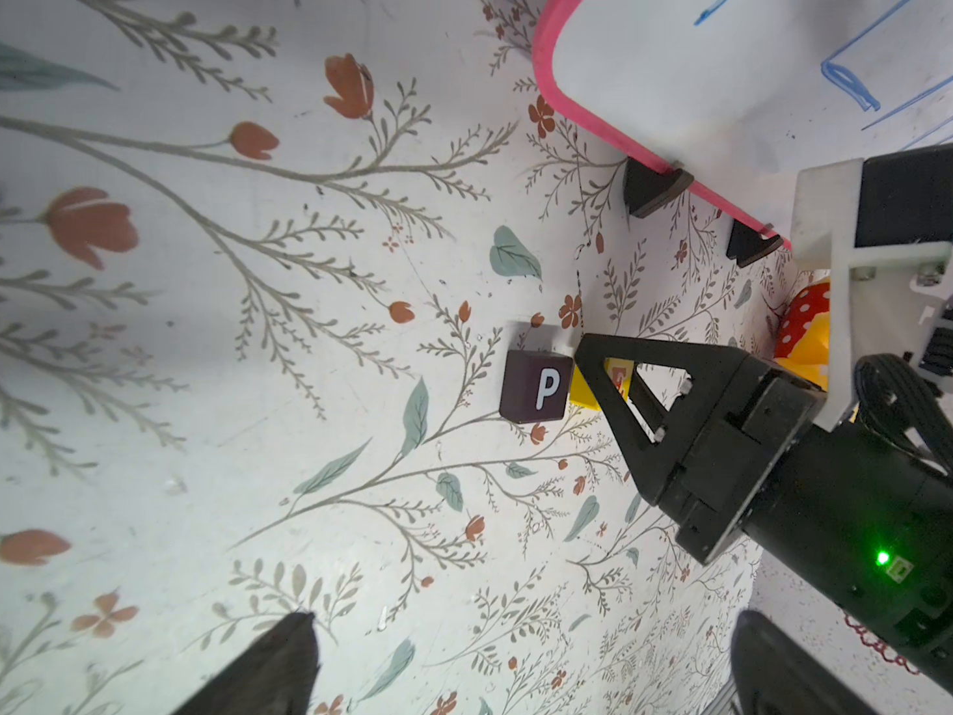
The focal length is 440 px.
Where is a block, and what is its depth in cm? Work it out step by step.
Pixel: (536, 375)
Edges: (531, 422), (541, 353)
Size in the image = sqrt((541 - 531)^2 + (422 - 353)^2) = 70 px
True size ≈ 3.0 cm
Depth = focal length * true size / size in the image = 440 * 3.0 / 70 = 18.9 cm
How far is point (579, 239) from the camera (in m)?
0.21
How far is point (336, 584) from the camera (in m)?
0.17
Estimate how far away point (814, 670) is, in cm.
7.0
